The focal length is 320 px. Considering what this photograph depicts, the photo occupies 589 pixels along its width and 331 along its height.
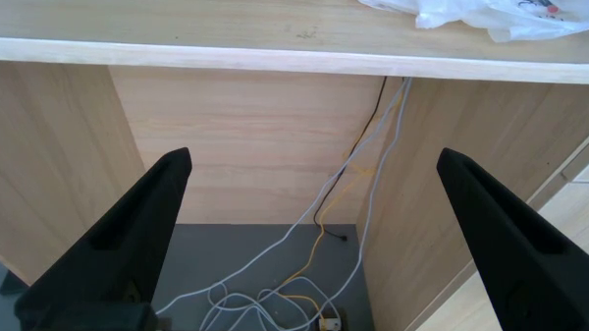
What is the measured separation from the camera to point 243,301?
1087mm

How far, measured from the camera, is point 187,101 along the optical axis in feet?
2.857

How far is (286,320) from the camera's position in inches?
41.50

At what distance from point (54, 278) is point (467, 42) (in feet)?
1.017

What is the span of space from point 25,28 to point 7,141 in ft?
1.257

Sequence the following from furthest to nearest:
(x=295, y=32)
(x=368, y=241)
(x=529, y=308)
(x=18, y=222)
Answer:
(x=368, y=241)
(x=18, y=222)
(x=295, y=32)
(x=529, y=308)

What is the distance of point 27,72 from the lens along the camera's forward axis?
1.812 feet

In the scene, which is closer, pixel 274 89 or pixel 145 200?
pixel 145 200

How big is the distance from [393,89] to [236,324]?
0.862 metres

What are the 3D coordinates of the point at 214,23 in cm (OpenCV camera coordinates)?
(-6.5, -11.5, 26.4)

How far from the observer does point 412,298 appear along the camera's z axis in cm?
79.8

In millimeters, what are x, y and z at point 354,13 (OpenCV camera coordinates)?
(56, -140, 301)

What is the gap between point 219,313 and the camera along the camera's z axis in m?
1.058

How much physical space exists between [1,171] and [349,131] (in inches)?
30.49

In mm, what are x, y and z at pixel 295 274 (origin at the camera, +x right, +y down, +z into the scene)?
(5, 388, 1148)

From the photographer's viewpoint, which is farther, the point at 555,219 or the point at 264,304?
the point at 264,304

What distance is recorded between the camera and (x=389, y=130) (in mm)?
930

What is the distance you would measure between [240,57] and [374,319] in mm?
1062

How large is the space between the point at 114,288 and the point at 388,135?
36.64 inches

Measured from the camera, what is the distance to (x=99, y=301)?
2.68 inches

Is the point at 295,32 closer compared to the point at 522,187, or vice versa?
the point at 295,32

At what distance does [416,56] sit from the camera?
23.9cm

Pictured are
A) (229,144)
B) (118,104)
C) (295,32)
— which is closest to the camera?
(295,32)
